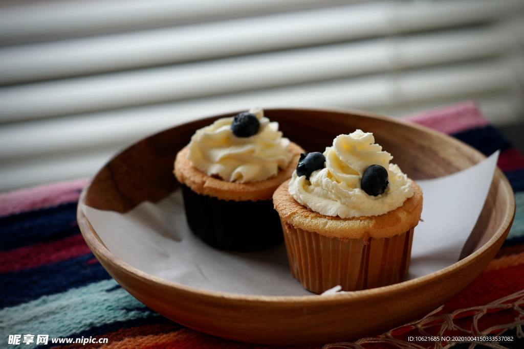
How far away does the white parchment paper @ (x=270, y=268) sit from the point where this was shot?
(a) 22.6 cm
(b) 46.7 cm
(b) 46.7 cm
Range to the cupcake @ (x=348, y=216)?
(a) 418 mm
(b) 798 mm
(a) 418 mm
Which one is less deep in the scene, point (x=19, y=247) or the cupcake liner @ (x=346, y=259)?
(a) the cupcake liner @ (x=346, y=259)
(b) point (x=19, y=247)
(a) the cupcake liner @ (x=346, y=259)
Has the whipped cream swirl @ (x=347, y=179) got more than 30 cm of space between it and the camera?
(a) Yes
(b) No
(a) Yes
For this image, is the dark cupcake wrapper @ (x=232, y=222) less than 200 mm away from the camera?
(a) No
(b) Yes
(a) No
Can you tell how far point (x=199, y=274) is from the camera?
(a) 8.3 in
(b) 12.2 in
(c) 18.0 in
(c) 18.0 in
